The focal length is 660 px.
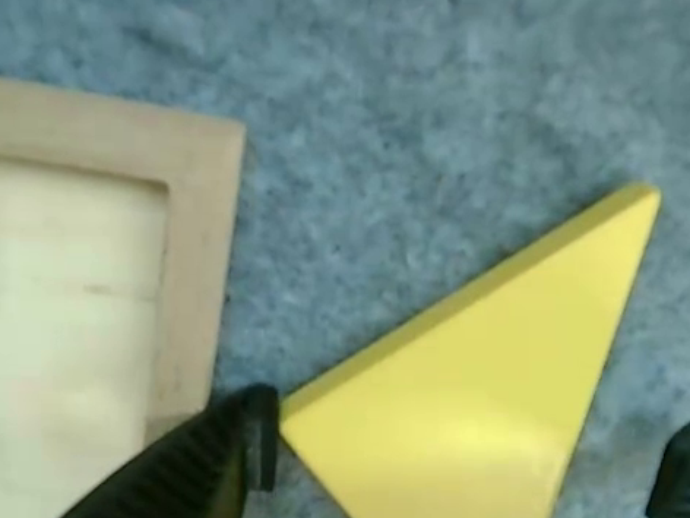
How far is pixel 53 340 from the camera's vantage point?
0.110 m

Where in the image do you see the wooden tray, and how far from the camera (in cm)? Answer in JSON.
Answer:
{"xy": [198, 215], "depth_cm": 9.7}

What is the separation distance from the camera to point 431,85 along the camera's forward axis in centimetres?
10.0

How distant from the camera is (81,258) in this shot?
105mm

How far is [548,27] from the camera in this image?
9.8 cm

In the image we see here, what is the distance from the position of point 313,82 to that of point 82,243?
0.045 m

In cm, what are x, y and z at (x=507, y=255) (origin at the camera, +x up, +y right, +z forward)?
(0.1, 2.6, 10.9)

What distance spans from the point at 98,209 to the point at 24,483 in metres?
0.055

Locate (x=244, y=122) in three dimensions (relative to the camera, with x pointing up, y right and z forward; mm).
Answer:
(21, -15, 101)

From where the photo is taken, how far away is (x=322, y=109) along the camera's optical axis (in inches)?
3.98

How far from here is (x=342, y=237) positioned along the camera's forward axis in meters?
0.108

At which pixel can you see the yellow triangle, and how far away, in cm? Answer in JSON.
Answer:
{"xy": [474, 378], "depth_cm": 10.8}

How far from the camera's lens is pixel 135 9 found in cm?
9.6

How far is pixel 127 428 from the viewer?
0.378ft

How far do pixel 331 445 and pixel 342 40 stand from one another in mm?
65

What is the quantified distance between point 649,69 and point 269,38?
5.6cm
